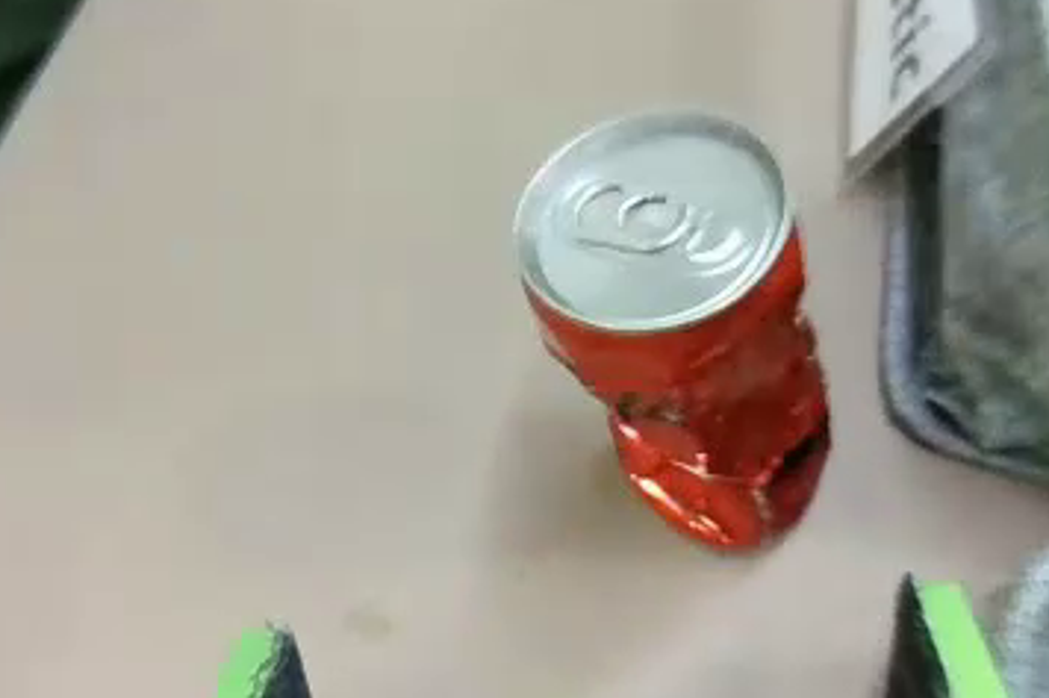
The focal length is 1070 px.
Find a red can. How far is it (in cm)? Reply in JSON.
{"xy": [685, 337], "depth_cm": 17.5}
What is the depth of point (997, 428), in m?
0.255
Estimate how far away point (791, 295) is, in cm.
18.4
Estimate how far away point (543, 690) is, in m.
0.263
